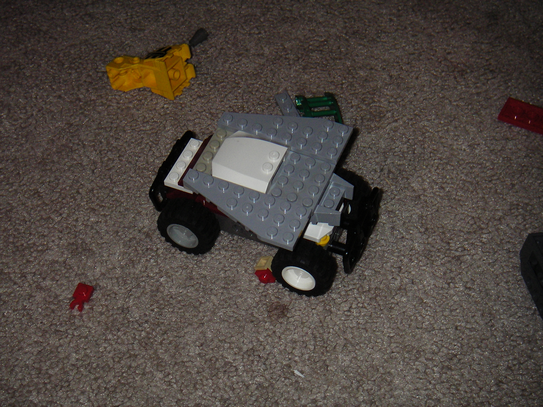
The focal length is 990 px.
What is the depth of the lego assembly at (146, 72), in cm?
57.4
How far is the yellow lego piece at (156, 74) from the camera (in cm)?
57.4
